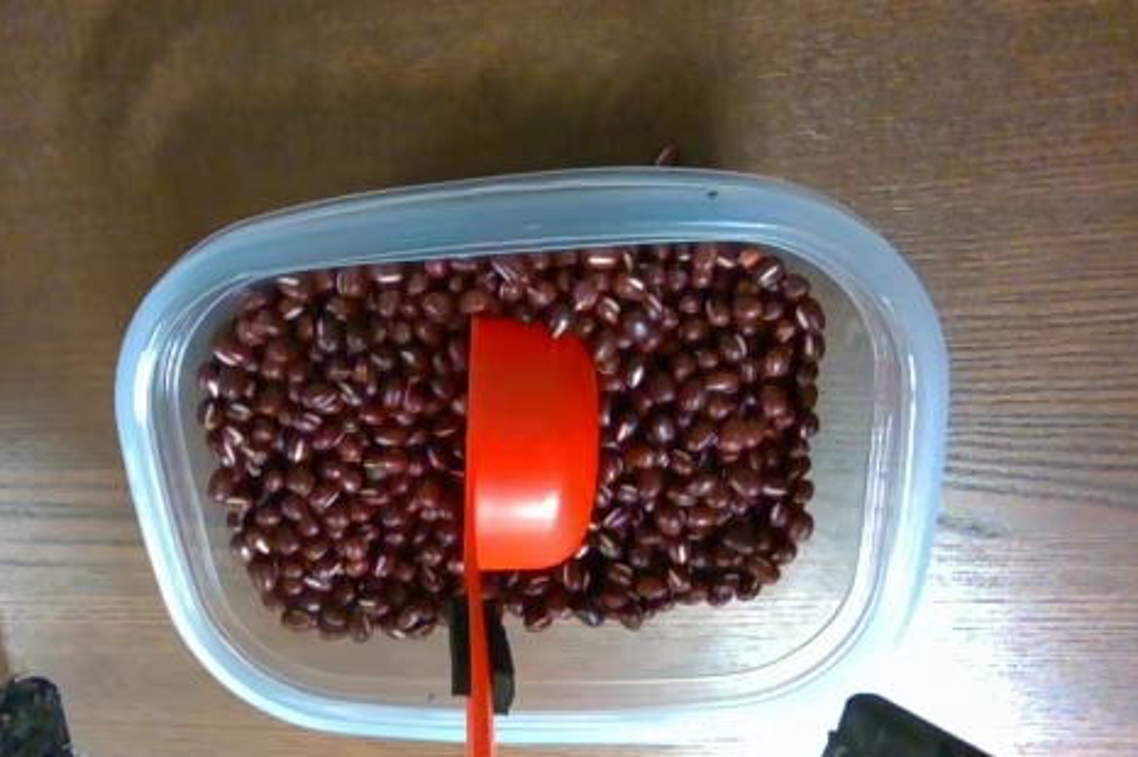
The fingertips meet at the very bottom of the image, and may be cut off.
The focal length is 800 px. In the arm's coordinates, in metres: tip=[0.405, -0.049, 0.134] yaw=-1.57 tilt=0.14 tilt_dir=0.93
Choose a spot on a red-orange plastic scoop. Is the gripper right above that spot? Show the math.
Red-orange plastic scoop: at (531, 443)
Where the gripper would land: (498, 482)
Offset right in the image ≈ 0.007 m
Offset up in the image ≈ 0.008 m
Image right, in the arm's axes = (cos(yaw), sin(yaw)) = (cos(-1.57), sin(-1.57)) = (0.001, -1.000)
Image up, in the arm's axes = (-sin(yaw), cos(yaw)) = (1.000, 0.001)
Move = offset right × image right + offset up × image up = 0.007 × (0.001, -1.000) + 0.008 × (1.000, 0.001) = (0.008, -0.007) m
Target = tip + move = (0.405, -0.049) + (0.008, -0.007) = (0.413, -0.056) m
Length of the move = √(0.008² + (-0.007)²) = 0.011 m
Lined up (within 0.02 m)? 0.011 < 0.02, so yes
